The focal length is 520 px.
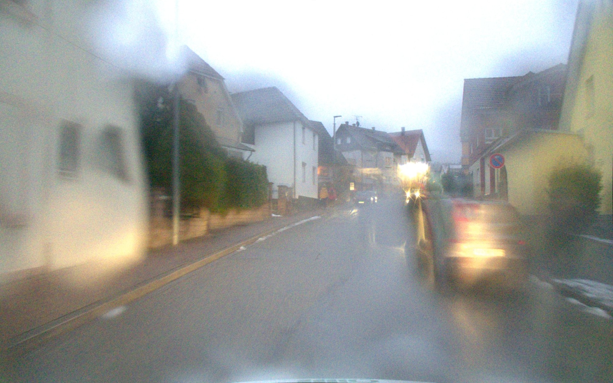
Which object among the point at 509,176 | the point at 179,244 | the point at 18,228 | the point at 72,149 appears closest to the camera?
the point at 18,228

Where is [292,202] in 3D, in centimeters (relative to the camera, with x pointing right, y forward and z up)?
(-115, 3165, -80)

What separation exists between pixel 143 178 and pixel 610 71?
1643 cm

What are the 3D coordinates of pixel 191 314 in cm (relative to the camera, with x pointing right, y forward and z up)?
(-155, 661, -154)

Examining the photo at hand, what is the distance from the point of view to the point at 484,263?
906 cm

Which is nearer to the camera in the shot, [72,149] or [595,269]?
[72,149]

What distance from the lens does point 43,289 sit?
25.3 feet

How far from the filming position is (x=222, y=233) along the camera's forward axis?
16117mm

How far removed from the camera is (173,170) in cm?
1460

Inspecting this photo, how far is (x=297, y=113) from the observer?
34.8 m

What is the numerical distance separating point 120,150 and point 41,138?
247 centimetres

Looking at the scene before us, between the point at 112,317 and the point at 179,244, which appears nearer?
the point at 112,317

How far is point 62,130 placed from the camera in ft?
28.8

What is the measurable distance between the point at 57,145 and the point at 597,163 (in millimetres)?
15798

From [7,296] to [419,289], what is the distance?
618 cm

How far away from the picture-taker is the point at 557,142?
66.5ft

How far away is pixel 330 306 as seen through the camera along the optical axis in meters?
6.99

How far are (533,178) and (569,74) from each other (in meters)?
4.26

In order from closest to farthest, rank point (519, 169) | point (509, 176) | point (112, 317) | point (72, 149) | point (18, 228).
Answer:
point (112, 317) < point (18, 228) < point (72, 149) < point (519, 169) < point (509, 176)

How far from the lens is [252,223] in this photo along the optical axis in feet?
69.9

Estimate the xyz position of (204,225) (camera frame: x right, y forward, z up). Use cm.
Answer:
(-318, 1537, -107)

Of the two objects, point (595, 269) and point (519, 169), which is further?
point (519, 169)

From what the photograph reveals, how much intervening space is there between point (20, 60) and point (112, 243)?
383 centimetres
